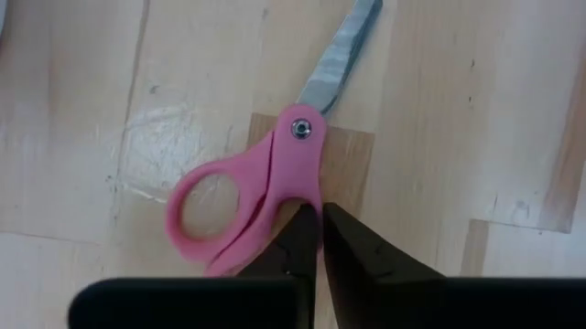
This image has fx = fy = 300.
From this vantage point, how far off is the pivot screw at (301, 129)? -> 10.0cm.
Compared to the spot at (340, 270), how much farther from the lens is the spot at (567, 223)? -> Around 3.5cm, I think.
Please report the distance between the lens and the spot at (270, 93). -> 10.0cm, roughly.
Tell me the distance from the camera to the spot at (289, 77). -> The spot at (289, 77) sits about 10.0cm away.
